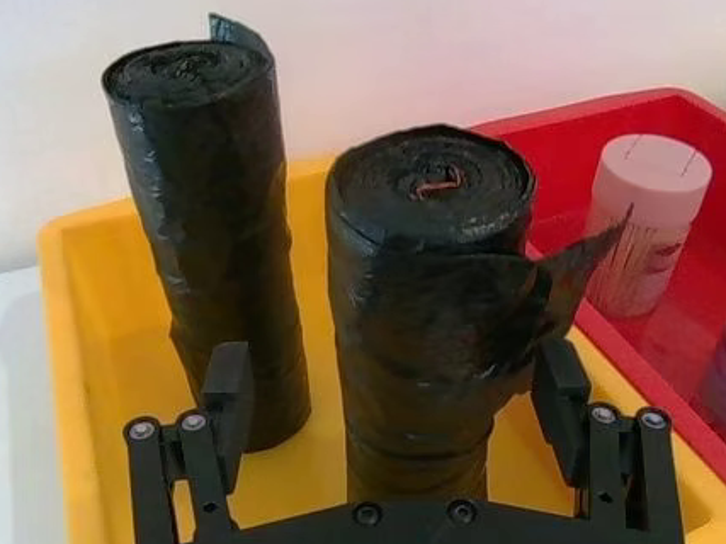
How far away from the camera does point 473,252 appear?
136 mm

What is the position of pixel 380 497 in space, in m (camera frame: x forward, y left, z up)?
(0.204, -0.005, -0.070)

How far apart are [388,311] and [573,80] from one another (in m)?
0.38

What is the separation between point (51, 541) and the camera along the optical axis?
26.2cm

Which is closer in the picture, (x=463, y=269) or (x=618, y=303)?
(x=463, y=269)

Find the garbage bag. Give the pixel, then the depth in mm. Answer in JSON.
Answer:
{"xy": [432, 289], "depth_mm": 139}

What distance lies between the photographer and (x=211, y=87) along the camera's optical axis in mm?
188

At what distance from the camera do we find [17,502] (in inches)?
10.87

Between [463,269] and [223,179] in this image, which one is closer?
[463,269]

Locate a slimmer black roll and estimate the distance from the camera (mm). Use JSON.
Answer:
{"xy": [206, 230], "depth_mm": 205}

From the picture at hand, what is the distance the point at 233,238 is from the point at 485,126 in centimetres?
20.1

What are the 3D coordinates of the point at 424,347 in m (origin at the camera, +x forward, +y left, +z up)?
(0.151, -0.014, -0.017)

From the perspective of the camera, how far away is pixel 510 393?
176 millimetres

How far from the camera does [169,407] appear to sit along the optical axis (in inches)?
12.14

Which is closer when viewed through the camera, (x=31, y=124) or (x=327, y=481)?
(x=327, y=481)

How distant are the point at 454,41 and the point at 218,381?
327mm

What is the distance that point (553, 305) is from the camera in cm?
16.0

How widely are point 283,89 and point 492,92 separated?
14.2 centimetres

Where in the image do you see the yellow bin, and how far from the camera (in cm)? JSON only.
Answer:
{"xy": [84, 366], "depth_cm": 24.0}

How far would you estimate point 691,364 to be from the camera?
31.7 centimetres

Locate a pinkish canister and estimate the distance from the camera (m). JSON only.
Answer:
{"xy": [650, 221], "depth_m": 0.303}
